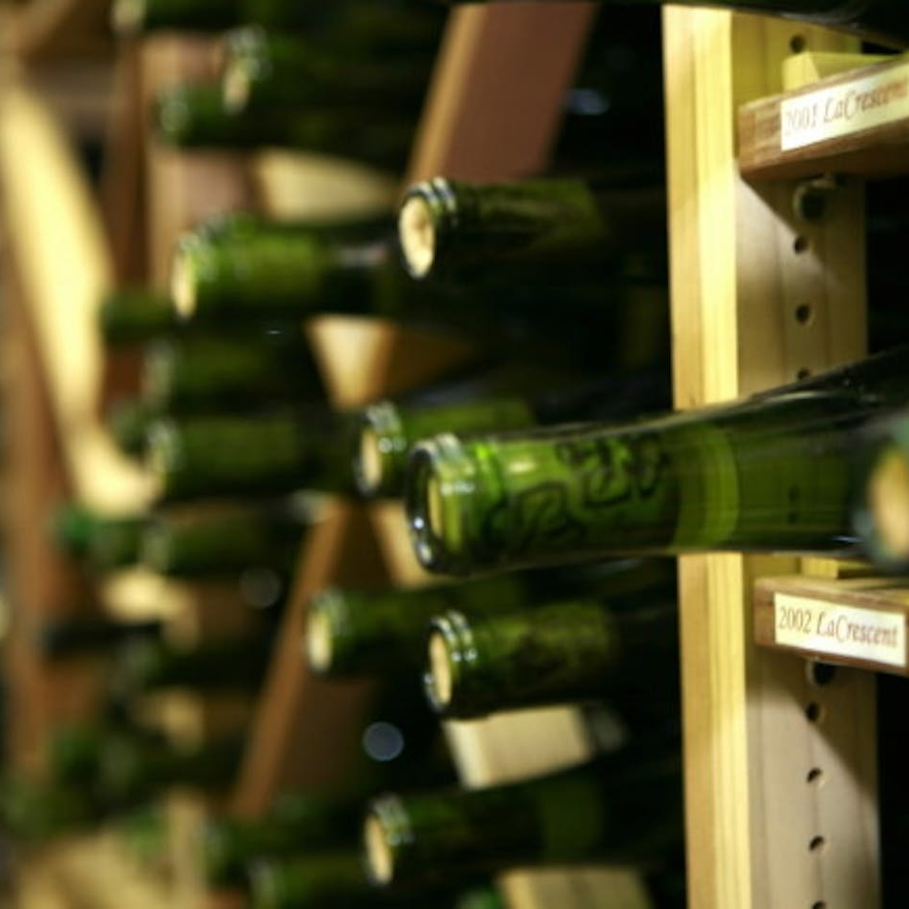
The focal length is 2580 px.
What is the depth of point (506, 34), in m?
0.80
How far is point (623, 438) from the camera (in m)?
0.57
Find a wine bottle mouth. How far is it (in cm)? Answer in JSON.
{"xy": [440, 503], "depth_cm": 56.6}
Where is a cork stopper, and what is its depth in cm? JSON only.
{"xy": [898, 507], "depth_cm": 48.8}
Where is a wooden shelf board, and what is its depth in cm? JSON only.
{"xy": [300, 697], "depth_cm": 94.4}
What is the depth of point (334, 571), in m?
0.92
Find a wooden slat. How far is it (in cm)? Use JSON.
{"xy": [59, 281], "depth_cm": 133.9}
